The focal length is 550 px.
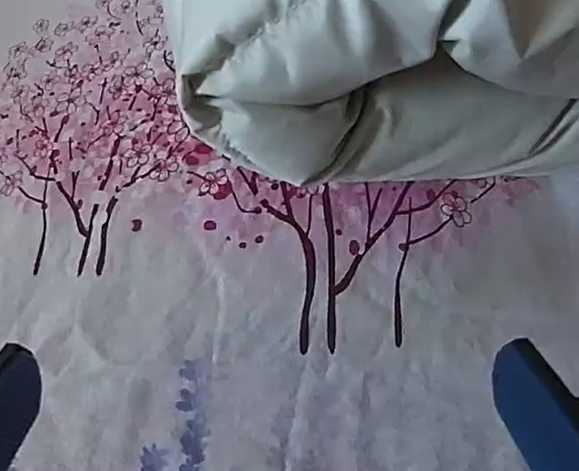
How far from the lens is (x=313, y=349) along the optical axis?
150 millimetres

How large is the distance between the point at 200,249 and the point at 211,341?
0.102ft

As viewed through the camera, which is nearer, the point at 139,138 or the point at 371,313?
the point at 371,313

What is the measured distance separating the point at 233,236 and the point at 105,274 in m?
0.04

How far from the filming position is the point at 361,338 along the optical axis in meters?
0.15

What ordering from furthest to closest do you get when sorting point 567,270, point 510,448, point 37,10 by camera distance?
point 37,10 → point 567,270 → point 510,448

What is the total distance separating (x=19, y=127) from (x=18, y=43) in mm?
61

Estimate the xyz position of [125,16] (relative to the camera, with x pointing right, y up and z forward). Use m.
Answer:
(-0.078, 0.104, 0.237)

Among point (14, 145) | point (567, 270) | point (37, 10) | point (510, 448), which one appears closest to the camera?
point (510, 448)

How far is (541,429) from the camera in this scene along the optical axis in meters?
0.09

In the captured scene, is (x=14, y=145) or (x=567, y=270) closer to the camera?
(x=567, y=270)

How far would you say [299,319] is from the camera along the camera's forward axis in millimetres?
155

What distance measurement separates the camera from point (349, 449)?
5.29 inches

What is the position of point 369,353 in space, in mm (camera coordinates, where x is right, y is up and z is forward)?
(22, -33, 149)

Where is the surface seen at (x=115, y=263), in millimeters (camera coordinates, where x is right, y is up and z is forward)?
(-54, -9, 165)

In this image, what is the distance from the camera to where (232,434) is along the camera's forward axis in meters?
0.14

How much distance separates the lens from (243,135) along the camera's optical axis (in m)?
0.09

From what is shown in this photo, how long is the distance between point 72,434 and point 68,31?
18.6 centimetres

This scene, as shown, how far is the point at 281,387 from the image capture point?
144 mm

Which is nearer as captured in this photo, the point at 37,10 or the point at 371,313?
the point at 371,313

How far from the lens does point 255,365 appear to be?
0.484 feet

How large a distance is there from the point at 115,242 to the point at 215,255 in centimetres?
3.3

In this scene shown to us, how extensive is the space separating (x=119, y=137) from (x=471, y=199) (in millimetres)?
128
